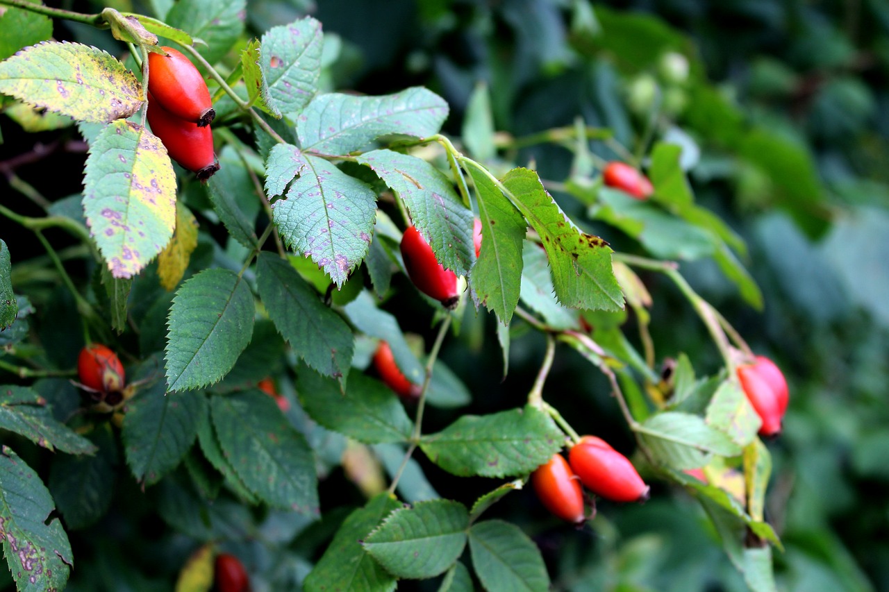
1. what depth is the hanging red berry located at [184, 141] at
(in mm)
222 millimetres.
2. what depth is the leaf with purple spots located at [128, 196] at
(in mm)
200 millimetres.
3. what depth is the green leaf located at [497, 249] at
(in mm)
232 millimetres.
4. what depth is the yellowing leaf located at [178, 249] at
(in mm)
262 millimetres.
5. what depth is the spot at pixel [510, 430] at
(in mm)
266 millimetres.
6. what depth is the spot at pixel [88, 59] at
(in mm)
214 millimetres.
